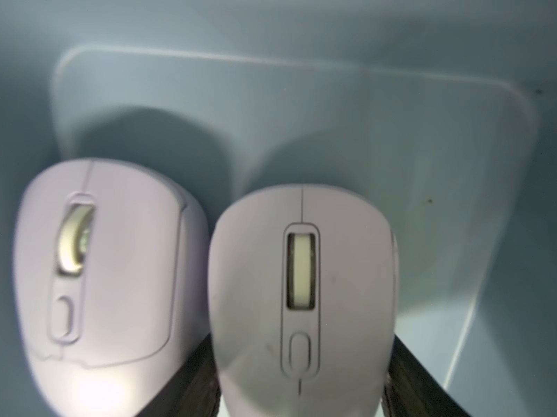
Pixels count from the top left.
The point at column 42, row 43 appears at a camera distance of 7 cm.
The point at column 228, row 41 lies at roughly 7 cm from the camera.
The point at column 198, row 63 lies at roughly 8 cm from the camera.
From where the picture was taken, the point at column 117, row 86 is about 8 cm away.
Along the camera's viewing axis, the point at column 415, row 127 is 8 cm out.
The point at column 52, row 386 lies at roughly 8 cm from the camera.
